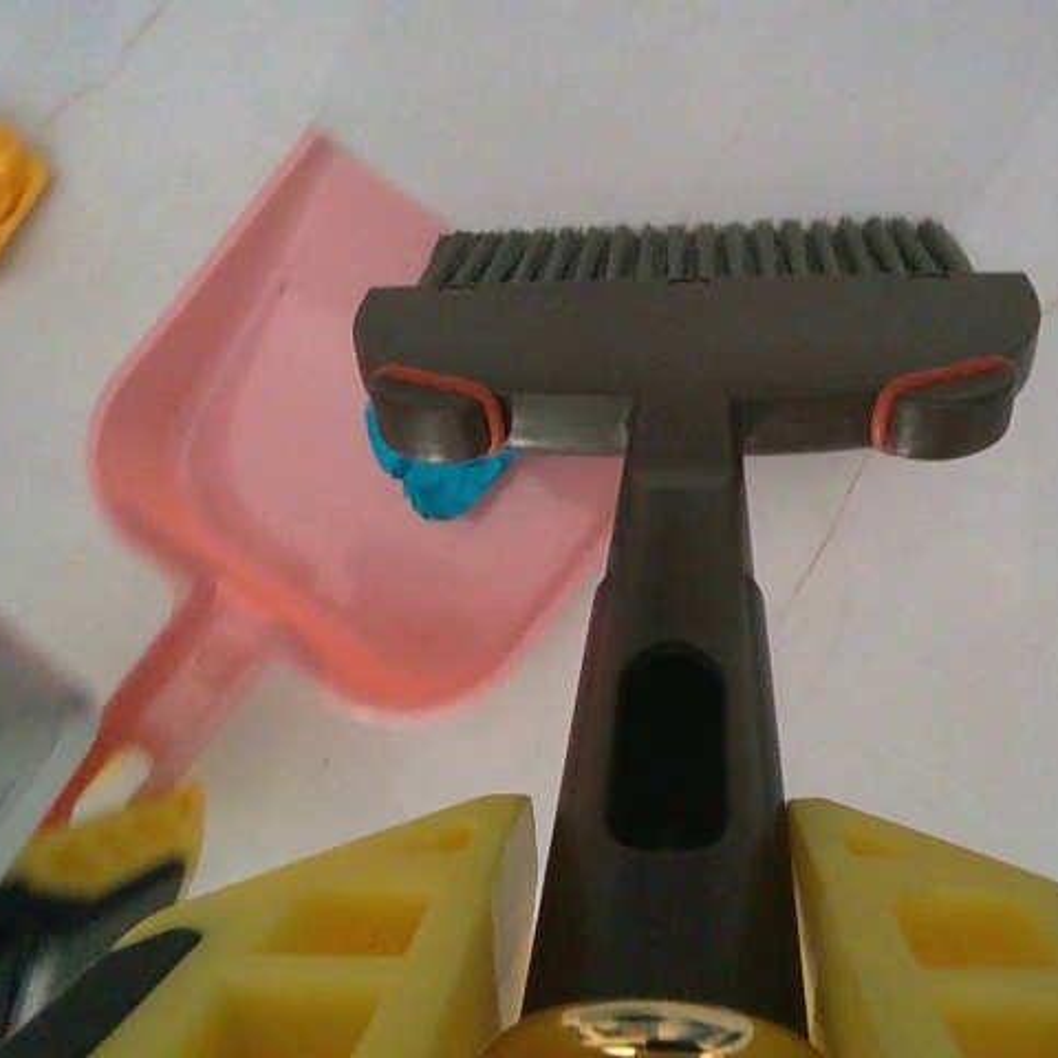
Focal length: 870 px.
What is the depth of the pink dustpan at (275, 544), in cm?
26.8
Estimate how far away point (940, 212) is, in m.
0.249
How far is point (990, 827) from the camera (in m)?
0.252
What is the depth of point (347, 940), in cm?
7.3
